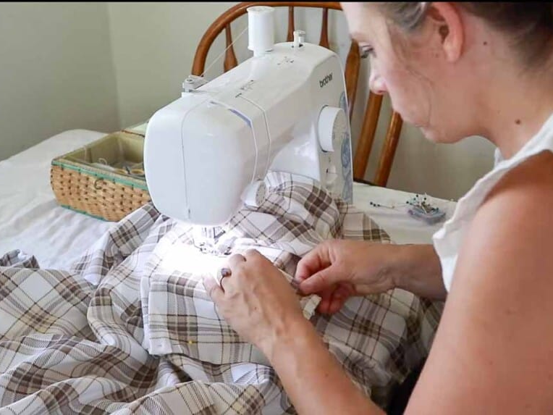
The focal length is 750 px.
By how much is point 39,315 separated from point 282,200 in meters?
0.37

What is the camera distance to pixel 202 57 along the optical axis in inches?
72.1

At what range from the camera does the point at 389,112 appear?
6.50ft

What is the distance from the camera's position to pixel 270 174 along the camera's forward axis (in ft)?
3.76

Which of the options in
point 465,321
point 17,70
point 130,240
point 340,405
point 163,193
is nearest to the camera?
point 465,321

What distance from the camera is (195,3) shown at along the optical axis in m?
2.20

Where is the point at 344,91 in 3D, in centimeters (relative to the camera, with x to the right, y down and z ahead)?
(11, -18, 118)

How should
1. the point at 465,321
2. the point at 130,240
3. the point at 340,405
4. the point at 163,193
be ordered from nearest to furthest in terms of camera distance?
the point at 465,321, the point at 340,405, the point at 163,193, the point at 130,240

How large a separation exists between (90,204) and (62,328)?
17.2 inches

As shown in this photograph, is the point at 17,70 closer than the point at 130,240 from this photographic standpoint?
No

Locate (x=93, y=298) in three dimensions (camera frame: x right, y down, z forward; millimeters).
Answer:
(-250, 123, 1030)

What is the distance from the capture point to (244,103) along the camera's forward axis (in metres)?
0.94

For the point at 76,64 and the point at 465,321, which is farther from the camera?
the point at 76,64

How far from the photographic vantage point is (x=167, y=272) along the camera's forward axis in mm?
970

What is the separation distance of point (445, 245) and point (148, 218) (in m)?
0.59

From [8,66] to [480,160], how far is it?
1298 mm

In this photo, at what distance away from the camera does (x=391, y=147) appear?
5.81 feet

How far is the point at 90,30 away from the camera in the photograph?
233 centimetres

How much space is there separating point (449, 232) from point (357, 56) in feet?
3.94

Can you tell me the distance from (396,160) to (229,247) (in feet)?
3.74

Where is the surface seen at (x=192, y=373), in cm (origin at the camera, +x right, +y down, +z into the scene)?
(-10, 20, 91)

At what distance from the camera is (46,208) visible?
1435mm

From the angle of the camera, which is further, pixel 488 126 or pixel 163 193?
pixel 163 193
